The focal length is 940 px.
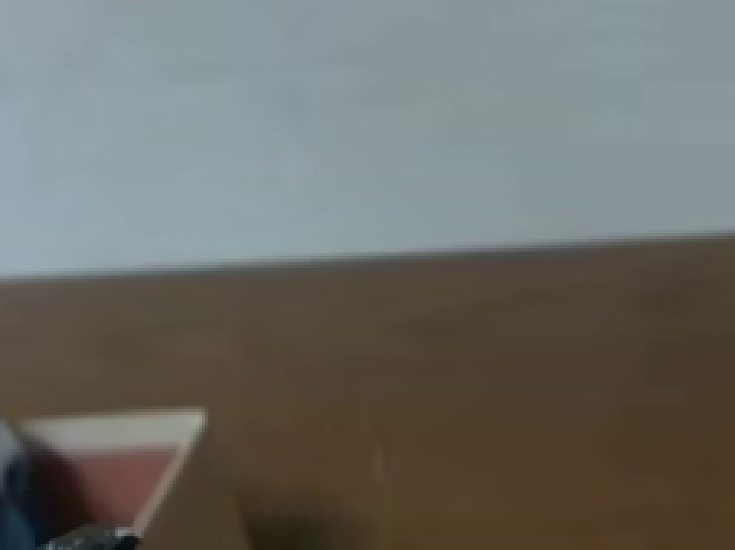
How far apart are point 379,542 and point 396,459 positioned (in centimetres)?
5.6

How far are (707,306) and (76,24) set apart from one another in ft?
1.411

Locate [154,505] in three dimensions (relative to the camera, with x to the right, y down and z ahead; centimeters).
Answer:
(-6.0, 6.8, 29.5)

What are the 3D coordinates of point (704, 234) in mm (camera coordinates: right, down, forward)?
(221, -27, 587)

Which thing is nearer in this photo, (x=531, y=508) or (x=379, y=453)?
(x=531, y=508)

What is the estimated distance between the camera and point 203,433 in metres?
0.332

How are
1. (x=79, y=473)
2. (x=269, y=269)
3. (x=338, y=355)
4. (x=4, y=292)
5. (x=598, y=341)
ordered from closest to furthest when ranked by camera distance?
(x=79, y=473) → (x=598, y=341) → (x=338, y=355) → (x=269, y=269) → (x=4, y=292)

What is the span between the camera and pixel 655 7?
52.9 cm

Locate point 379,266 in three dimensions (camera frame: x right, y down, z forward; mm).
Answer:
(11, -6, 642)

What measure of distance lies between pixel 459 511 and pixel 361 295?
0.232m

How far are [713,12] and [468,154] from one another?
177mm

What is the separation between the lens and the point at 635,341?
491 millimetres

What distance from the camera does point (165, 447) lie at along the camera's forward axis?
1.110 ft

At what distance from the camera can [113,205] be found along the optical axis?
0.696 m

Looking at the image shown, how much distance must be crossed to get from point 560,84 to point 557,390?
0.205m

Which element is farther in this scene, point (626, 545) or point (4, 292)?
point (4, 292)

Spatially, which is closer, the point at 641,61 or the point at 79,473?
the point at 79,473

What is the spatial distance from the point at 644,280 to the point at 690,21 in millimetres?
158

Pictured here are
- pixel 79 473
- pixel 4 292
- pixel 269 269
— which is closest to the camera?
pixel 79 473

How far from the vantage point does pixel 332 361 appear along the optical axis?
540 millimetres

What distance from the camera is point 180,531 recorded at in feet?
1.010

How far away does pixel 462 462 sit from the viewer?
43.0 centimetres

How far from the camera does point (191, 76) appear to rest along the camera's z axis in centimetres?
63.4
